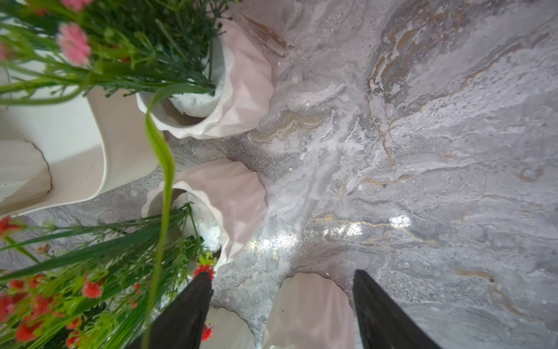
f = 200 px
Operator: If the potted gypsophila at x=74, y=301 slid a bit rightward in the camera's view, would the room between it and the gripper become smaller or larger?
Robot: smaller
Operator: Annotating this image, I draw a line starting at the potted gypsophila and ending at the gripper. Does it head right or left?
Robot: right
